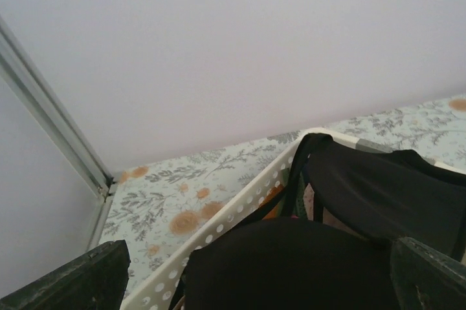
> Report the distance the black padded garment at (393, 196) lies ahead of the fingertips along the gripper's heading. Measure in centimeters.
11.8
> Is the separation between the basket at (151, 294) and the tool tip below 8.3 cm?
Nope
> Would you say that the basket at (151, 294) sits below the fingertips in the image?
Yep
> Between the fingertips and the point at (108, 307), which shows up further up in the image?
The fingertips
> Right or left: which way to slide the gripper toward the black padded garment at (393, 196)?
right
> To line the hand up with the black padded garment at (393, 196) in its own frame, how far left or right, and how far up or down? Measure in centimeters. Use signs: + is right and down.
[11.0, 5.4]
